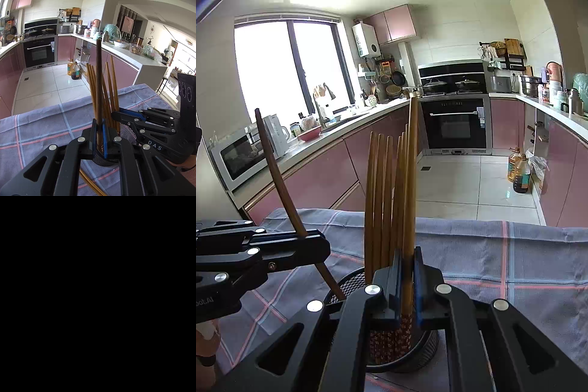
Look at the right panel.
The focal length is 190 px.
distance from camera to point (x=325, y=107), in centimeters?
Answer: 155.0
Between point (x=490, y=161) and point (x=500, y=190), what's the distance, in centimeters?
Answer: 61.2
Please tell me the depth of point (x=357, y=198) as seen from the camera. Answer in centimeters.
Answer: 125.7
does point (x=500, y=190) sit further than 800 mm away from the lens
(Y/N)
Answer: Y
